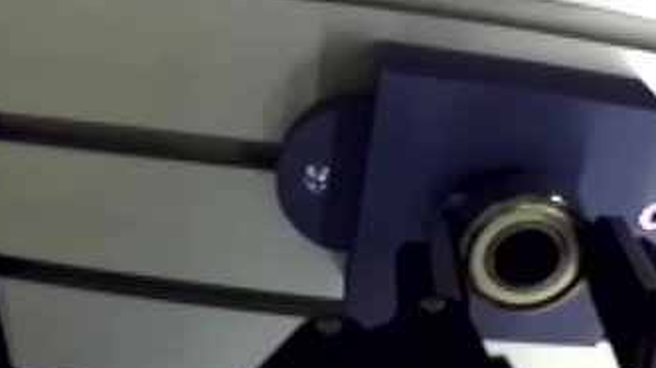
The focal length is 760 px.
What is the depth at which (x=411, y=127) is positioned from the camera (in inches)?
7.06

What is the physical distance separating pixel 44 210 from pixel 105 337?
0.164 ft

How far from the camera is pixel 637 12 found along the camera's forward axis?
0.615 feet

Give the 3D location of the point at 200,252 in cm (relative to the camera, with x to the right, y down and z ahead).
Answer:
(-3.9, 2.1, 22.7)

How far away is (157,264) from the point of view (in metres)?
0.229

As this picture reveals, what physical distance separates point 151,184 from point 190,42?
0.148ft

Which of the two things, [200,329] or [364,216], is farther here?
[200,329]

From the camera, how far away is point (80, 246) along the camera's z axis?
0.228m

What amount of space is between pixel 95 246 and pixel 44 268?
27 millimetres

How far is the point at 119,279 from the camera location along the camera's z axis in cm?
24.0

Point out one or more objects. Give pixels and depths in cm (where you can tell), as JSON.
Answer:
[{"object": "blue flanged housing", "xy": [498, 131], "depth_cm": 17.9}, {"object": "metal ring bearing", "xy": [522, 248]}]

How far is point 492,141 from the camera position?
180mm

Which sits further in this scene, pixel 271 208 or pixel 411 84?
pixel 271 208

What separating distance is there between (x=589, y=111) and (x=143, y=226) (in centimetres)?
13.2

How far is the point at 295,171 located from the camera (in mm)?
202

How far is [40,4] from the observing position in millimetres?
193

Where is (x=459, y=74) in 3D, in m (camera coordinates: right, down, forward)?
(0.031, -0.026, 0.178)

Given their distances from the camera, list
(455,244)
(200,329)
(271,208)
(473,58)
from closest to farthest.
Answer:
(455,244) < (473,58) < (271,208) < (200,329)
